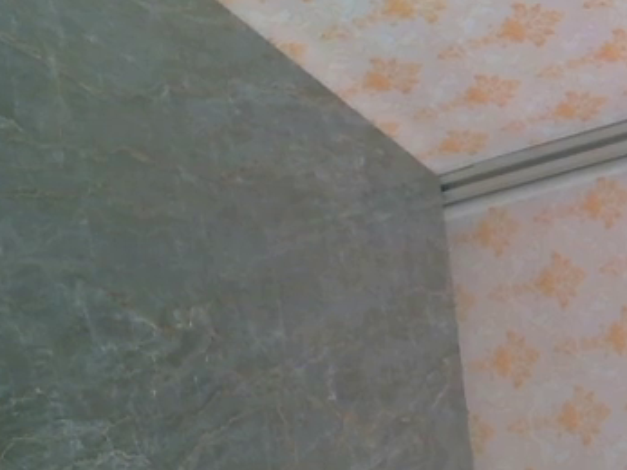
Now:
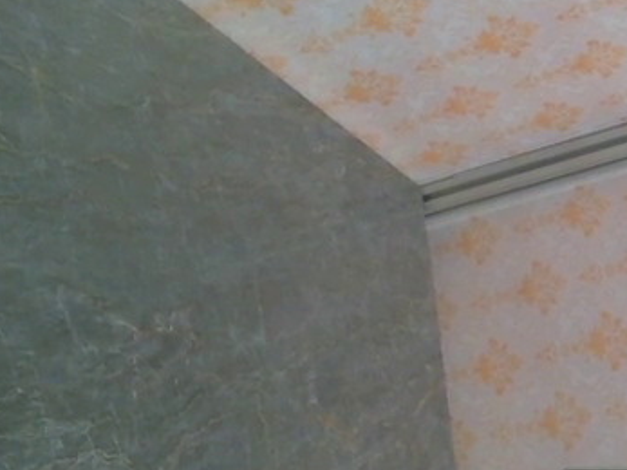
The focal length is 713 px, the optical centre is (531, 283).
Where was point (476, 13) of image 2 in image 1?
[500, 0]
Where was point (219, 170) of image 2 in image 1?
[238, 161]
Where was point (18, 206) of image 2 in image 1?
[36, 201]
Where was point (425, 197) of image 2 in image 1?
[443, 187]
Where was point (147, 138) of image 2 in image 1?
[166, 128]
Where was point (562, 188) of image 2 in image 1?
[583, 179]
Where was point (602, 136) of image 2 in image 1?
[624, 126]
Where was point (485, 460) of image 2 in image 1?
[501, 453]
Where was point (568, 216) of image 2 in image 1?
[588, 207]
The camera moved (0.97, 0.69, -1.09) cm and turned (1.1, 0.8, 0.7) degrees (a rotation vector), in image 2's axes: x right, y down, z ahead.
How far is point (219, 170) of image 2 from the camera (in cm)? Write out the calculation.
In image 1: (238, 161)
Lens distortion: small
Corrected for the turn = (238, 161) rotated by (-1.1, -0.8, -0.7) degrees = (226, 178)
Parallax in y = 178 - 170 = 8 px, too small to triangulate
Estimated depth ≈ 44.4 cm
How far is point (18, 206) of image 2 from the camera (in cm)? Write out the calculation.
In image 1: (36, 201)
Lens distortion: small
Corrected for the turn = (36, 201) rotated by (-1.1, -0.8, -0.7) degrees = (21, 220)
Parallax in y = 220 - 206 = 14 px
Pixels from centre = 220 - 283 = -63 px
Depth = (focal length × move down - pixels from centre × move ahead) / parallax = (713 × 0.69 - (-63) × (-1.09)) / 14 = (491.97 - 68.67) / 14 = 423.3 / 14 = 30.2 cm
